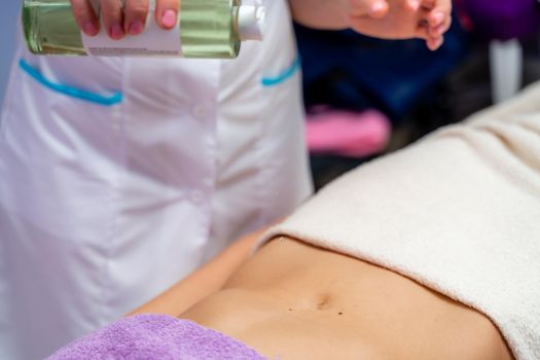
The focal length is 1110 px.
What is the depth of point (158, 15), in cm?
96.3
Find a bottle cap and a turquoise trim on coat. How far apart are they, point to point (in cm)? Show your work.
Bottle cap: at (251, 22), depth: about 98.3 cm
Turquoise trim on coat: at (70, 88), depth: about 116.0 cm
Difference across the image: about 19.8 cm
Depth difference = 116.0 - 98.3 = 17.7 cm
Total distance = sqrt(difference across the image^2 + depth difference^2) = sqrt(19.8^2 + 17.7^2) = 26.6 cm
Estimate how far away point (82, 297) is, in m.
1.200
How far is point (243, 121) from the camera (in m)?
1.225
